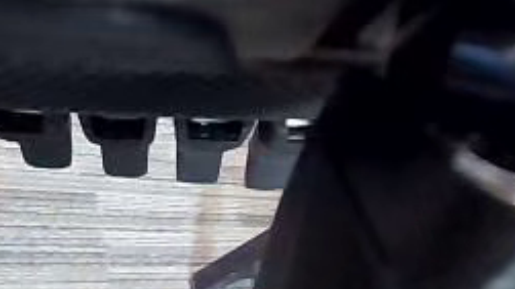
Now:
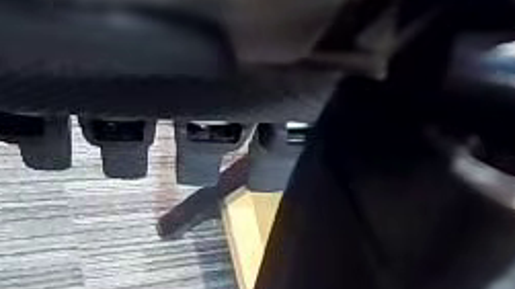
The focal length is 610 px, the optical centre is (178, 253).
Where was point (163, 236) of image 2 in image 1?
out of view
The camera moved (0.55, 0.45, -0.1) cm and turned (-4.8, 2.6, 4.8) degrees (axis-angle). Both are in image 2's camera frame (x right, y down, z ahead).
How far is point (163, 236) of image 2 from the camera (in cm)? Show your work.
Match in image 1: out of view, so can't triangulate
Depth by eye ≈ 67.9 cm
